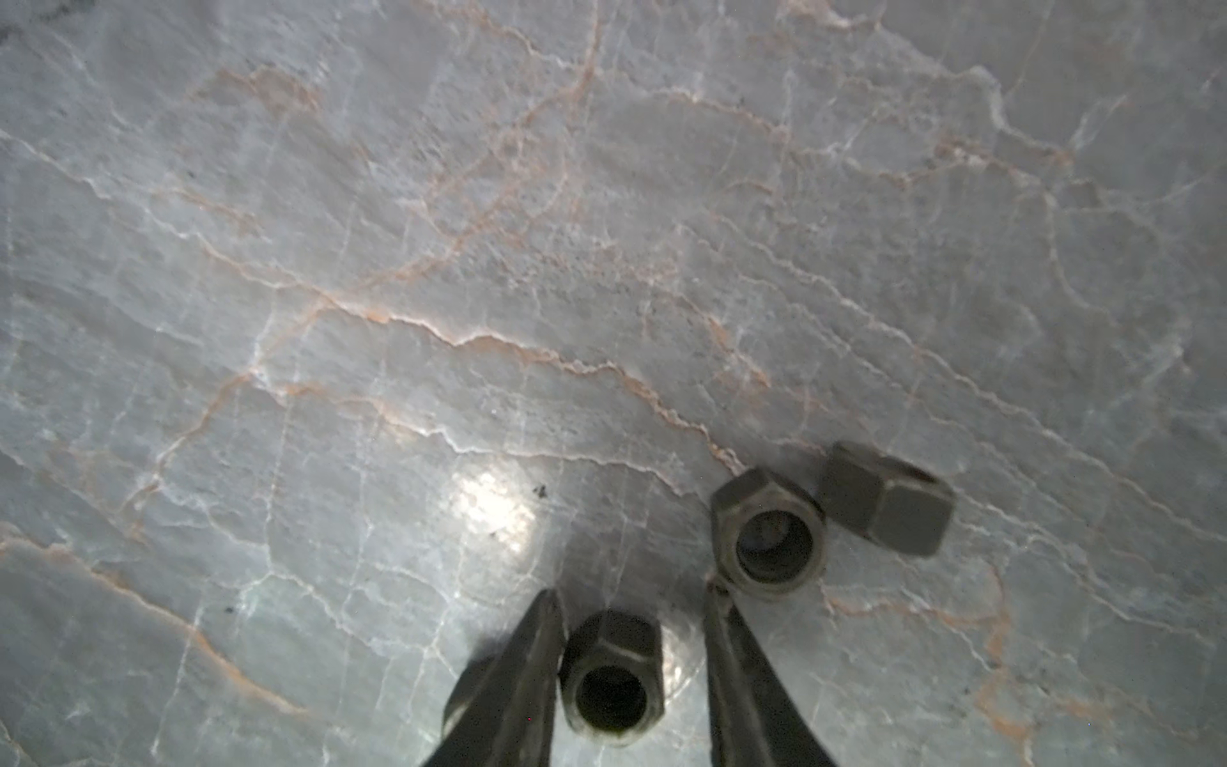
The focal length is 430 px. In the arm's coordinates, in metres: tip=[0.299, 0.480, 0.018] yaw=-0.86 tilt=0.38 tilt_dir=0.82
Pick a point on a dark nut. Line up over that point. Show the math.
Dark nut: at (615, 670)
Where the gripper would land: (644, 623)
Error right in the picture ≈ -0.006 m
Error up in the picture ≈ -0.010 m
Picture right, in the arm's axes = (cos(yaw), sin(yaw)) = (cos(-0.86), sin(-0.86)) = (0.652, -0.758)
Picture up, in the arm's axes = (-sin(yaw), cos(yaw)) = (0.758, 0.652)
Move = error right * picture right + error up * picture up = -0.006 * (0.652, -0.758) + (-0.010) * (0.758, 0.652) = (-0.011, -0.002) m
Goal = tip + move = (0.299, 0.480) + (-0.011, -0.002) = (0.288, 0.478) m
Length of the move = sqrt((-0.011)^2 + (-0.002)^2) = 0.011 m
Lined up before the move (within 0.02 m)? 0.011 < 0.02, so yes
